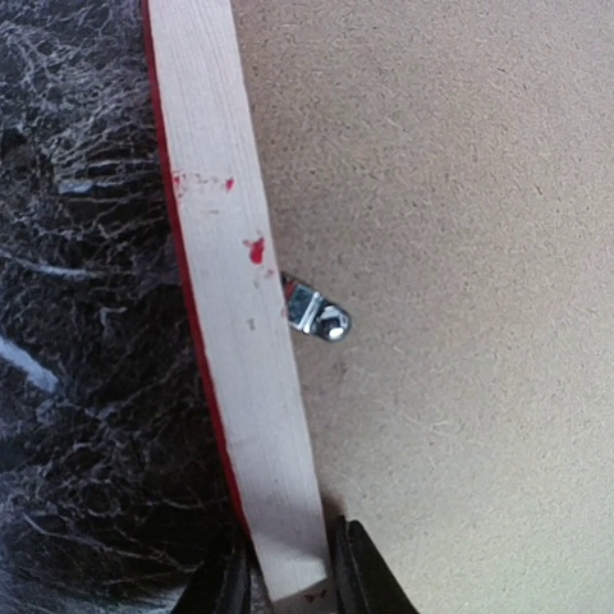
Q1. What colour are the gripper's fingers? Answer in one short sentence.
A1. The gripper's fingers are black.

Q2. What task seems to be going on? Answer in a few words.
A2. Gripping a framed board's edge

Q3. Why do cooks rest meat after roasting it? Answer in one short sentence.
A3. Resting helps the meat keep its juices when it is cut.

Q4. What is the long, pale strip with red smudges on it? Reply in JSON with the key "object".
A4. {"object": "edge of a frame"}

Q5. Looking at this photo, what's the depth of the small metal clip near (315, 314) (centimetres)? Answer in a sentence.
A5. That's 9.3 cm.

